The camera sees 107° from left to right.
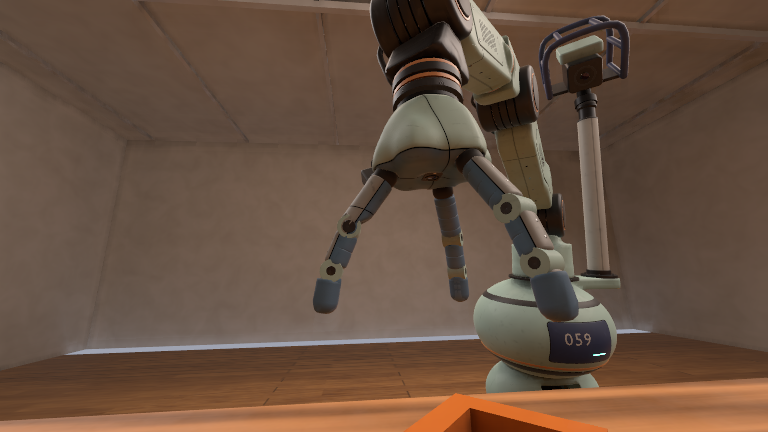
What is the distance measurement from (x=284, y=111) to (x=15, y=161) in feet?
10.88

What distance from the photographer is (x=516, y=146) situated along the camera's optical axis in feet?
1.91

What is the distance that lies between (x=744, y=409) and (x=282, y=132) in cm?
559.8

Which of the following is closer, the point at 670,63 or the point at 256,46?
the point at 256,46

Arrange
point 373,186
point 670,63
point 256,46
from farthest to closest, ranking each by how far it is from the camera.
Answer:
point 670,63 > point 256,46 > point 373,186

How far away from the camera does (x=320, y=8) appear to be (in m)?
2.70

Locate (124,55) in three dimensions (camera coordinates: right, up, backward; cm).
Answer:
(-304.9, 188.6, -335.9)

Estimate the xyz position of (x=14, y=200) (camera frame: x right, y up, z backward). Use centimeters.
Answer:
(-459.7, 19.3, -355.7)

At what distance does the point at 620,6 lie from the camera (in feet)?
9.40

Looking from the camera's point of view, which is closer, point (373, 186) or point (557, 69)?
point (373, 186)

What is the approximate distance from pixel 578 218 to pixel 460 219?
2.45 metres

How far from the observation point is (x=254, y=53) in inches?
132.49

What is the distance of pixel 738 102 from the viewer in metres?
3.88

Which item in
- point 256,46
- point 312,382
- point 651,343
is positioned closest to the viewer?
point 312,382

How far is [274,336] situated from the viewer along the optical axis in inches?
188.15

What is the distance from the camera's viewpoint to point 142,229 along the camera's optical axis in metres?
4.97

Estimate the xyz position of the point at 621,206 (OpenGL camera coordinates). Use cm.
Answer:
(465.5, 18.6, -560.3)

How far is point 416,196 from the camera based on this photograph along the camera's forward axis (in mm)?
5556

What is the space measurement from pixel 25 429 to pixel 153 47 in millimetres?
4358

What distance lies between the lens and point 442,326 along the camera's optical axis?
505.6 cm

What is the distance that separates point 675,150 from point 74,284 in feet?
31.66

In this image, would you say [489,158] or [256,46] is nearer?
[489,158]

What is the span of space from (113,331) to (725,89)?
32.327 feet
